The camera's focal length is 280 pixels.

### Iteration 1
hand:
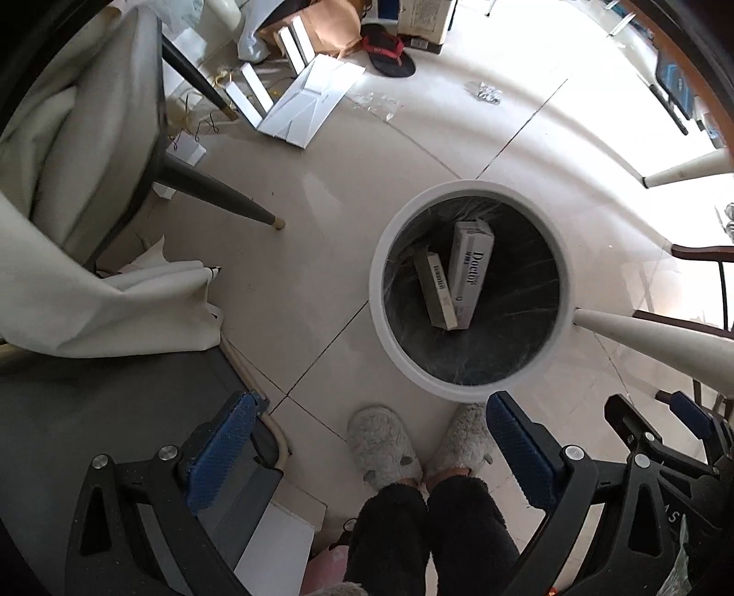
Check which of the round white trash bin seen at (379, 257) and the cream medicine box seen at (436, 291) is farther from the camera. cream medicine box

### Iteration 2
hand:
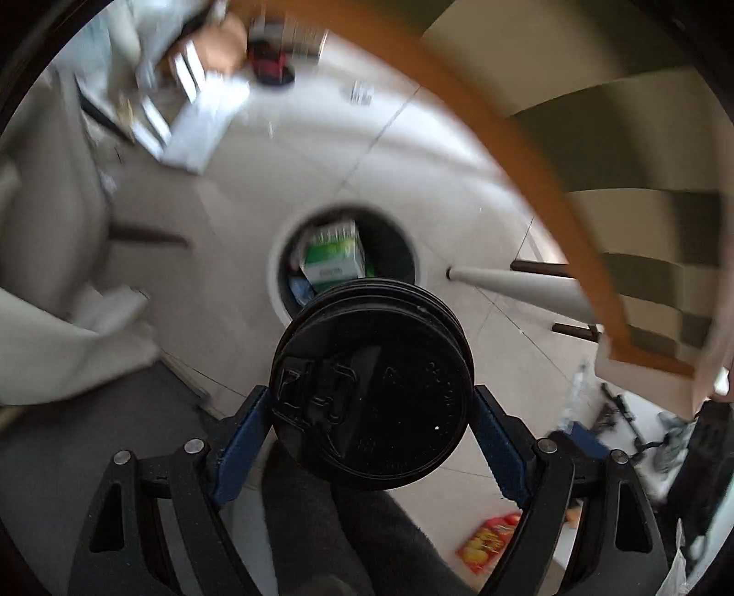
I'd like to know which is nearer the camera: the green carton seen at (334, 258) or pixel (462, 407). pixel (462, 407)
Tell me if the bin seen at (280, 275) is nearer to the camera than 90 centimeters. yep
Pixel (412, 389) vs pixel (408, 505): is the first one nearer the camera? yep
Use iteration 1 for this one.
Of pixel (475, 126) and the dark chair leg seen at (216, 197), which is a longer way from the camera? pixel (475, 126)
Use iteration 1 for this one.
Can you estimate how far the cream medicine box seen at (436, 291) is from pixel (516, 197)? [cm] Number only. 19.4
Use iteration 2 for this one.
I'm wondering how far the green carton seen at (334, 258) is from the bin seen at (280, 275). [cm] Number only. 8.7
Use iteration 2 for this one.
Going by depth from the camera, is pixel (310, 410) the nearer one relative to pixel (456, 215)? yep
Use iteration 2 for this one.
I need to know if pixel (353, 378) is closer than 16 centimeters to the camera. yep
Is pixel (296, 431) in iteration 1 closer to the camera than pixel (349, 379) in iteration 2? nope
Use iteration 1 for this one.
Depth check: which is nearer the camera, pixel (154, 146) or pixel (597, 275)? pixel (154, 146)
